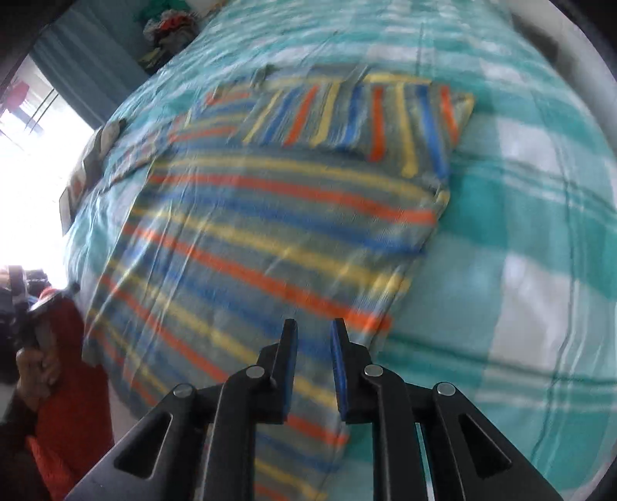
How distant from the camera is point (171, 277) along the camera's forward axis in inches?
7.86

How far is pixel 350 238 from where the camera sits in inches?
6.44

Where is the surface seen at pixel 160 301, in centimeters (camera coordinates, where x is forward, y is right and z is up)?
(19.7, -15.0, -3.7)

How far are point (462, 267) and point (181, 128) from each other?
0.44m

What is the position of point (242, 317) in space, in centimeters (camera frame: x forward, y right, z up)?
(16.8, -5.2, -3.9)

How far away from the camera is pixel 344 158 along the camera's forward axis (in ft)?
0.62

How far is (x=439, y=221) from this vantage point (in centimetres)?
15.1

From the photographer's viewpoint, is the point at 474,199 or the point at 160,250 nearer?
the point at 474,199

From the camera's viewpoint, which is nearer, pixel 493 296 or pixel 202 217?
pixel 493 296

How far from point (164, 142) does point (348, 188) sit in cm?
36.0

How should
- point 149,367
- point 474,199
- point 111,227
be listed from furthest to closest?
point 111,227 > point 149,367 > point 474,199

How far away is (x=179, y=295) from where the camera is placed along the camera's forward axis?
0.19 m

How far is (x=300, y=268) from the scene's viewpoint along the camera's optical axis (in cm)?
16.7

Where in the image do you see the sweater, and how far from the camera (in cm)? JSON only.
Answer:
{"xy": [251, 239], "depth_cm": 18.5}

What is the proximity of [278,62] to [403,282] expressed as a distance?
406mm

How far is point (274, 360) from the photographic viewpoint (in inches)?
3.27

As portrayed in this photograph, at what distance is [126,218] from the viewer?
11.04 inches

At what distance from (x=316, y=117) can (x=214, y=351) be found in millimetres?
241
